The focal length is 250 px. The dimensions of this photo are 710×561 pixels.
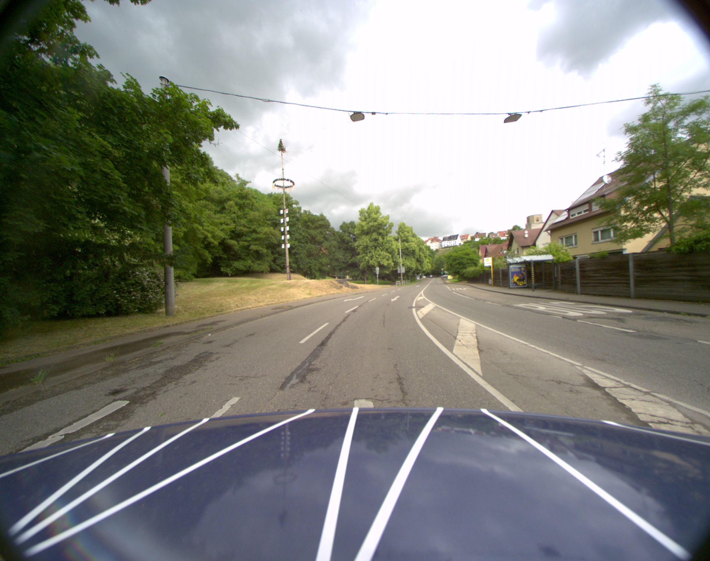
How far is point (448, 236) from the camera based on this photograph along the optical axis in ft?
122

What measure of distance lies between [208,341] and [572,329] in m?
10.9

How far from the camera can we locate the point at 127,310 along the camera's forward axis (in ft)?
31.9

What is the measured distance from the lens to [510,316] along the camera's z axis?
10.1 m

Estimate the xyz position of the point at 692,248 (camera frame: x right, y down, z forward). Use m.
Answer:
(12.15, -1.27, 9.02)

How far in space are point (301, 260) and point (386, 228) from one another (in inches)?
689

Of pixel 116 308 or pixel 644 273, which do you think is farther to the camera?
pixel 644 273

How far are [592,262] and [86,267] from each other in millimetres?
21115

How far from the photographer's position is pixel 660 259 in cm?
1018

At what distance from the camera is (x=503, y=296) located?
18.3 meters

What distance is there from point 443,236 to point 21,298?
126ft

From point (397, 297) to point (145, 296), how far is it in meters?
16.0

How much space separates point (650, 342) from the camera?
6085mm

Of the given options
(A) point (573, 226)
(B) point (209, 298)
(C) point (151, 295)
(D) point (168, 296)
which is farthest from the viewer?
(A) point (573, 226)

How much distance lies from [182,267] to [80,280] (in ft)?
7.86

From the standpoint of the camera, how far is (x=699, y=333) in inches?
251

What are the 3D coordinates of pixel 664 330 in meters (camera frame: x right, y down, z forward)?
(8.53, 1.29, 6.90)

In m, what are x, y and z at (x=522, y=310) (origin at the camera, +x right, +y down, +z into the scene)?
(7.88, 1.28, 11.81)

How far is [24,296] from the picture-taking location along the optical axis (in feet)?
22.3

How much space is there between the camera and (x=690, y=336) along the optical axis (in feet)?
20.1

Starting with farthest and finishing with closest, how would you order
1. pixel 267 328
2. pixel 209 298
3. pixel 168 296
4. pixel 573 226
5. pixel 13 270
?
pixel 573 226, pixel 209 298, pixel 168 296, pixel 267 328, pixel 13 270

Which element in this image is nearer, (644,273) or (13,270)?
(13,270)

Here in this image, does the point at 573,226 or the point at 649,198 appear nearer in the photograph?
the point at 649,198
